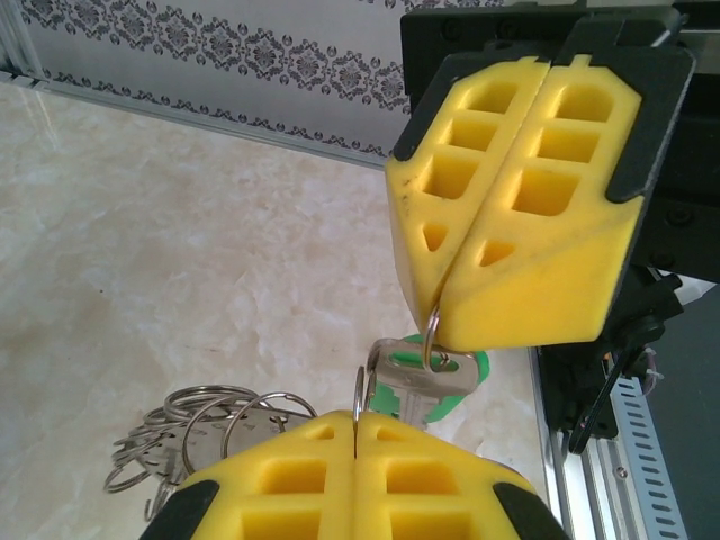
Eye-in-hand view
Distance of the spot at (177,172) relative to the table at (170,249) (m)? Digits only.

0.121

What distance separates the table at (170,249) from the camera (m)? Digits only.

0.472

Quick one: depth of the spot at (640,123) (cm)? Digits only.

8.2

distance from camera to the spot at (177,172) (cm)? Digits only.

54.0

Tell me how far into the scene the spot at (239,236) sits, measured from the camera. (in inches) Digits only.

19.6

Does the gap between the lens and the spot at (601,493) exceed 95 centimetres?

no

